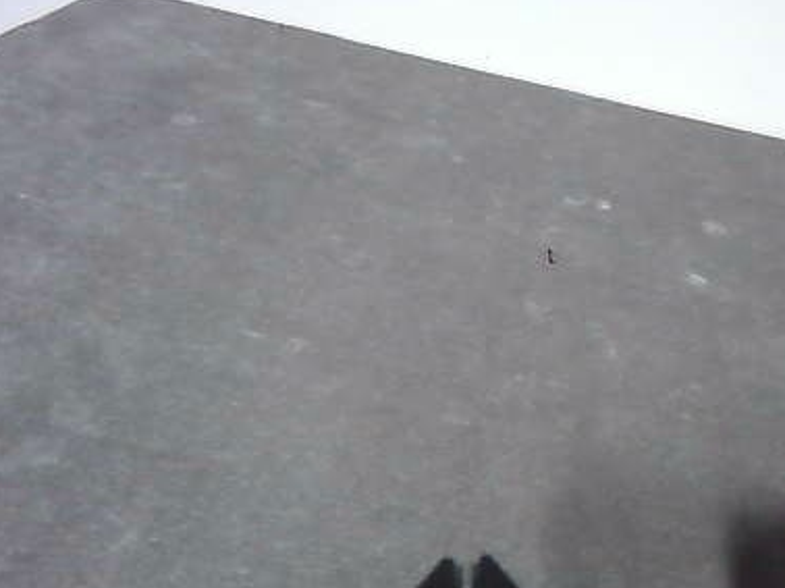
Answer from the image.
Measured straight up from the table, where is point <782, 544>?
Point <782, 544> is 0.0 cm above the table.
